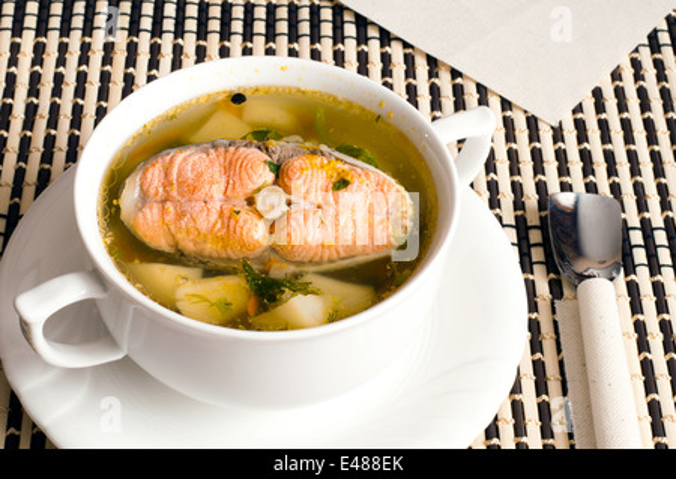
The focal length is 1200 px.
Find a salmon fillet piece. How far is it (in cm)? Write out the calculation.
Position in the image: (238, 228)
Opposite edges: (120, 198), (409, 213)
Apparent size = √((409 − 120)² + (213 − 198)²) = 289 px
True size ≈ 8.9 cm
Depth = focal length × true size / apparent size = 1200 × 8.9 / 289 = 37.0 cm
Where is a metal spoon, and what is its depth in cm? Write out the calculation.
Position in the image: (597, 307)
Opposite edges: (579, 195), (621, 448)
Apparent size = √((621 − 579)² + (448 − 195)²) = 256 px
True size ≈ 8.7 cm
Depth = focal length × true size / apparent size = 1200 × 8.7 / 256 = 40.8 cm
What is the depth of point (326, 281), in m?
0.37
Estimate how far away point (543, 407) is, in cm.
40.0
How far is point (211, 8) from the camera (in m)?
0.50
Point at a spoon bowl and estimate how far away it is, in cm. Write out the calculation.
Position in the image: (586, 236)
Opposite edges: (573, 192), (598, 277)
Apparent size = √((598 − 573)² + (277 − 192)²) = 89 px
True size ≈ 3.1 cm
Depth = focal length × true size / apparent size = 1200 × 3.1 / 89 = 41.8 cm
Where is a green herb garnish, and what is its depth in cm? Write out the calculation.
Position in the image: (274, 286)
Opposite edges: (245, 278), (319, 293)
Apparent size = √((319 − 245)² + (293 − 278)²) = 76 px
True size ≈ 2.3 cm
Depth = focal length × true size / apparent size = 1200 × 2.3 / 76 = 36.3 cm
